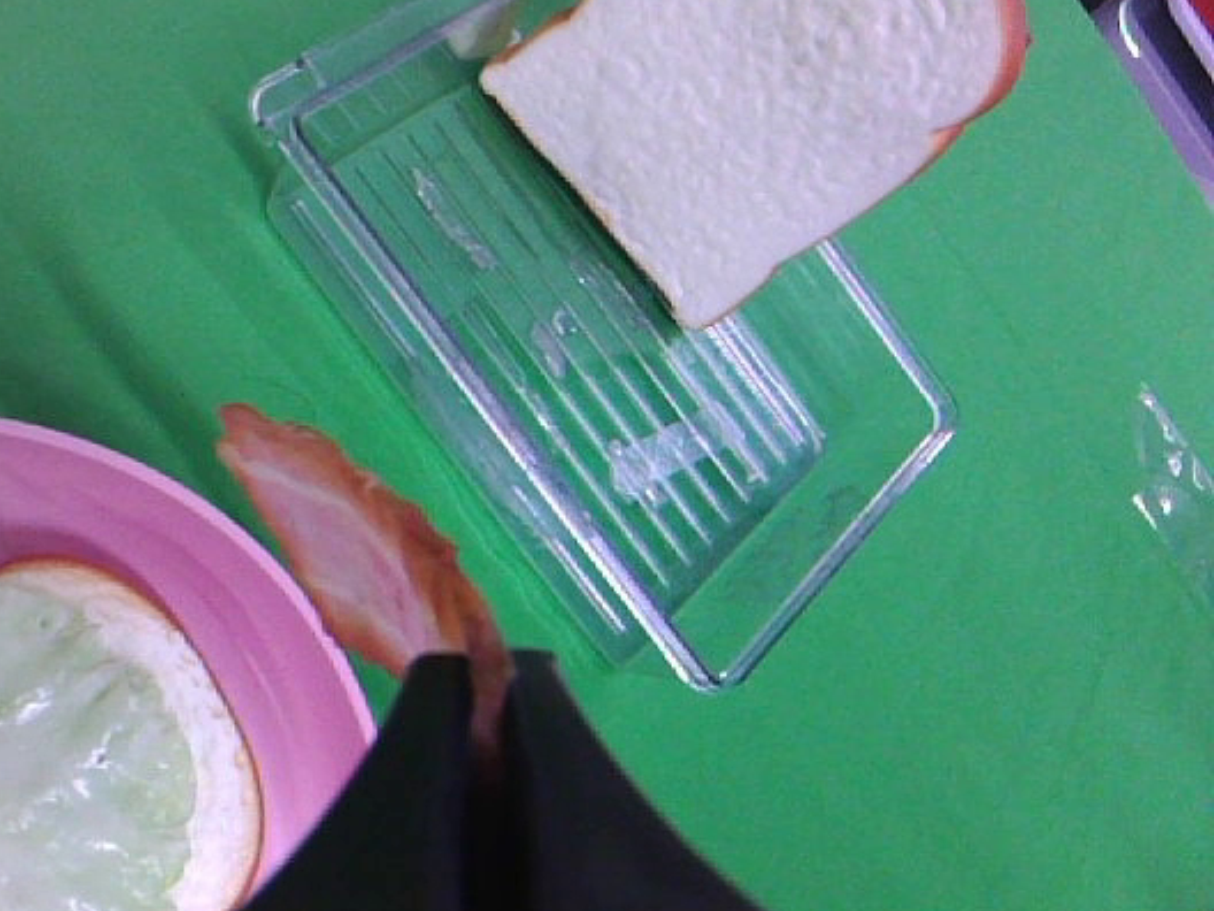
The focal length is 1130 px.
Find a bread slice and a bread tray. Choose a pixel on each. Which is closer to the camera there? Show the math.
Bread slice: pixel (741, 88), depth ~ 31.2 cm
Bread tray: pixel (686, 479), depth ~ 36.2 cm
Compare the depths: 31.2 < 36.2
Answer: bread slice
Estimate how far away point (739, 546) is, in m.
0.364
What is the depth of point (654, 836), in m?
0.082
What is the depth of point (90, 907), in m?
0.236
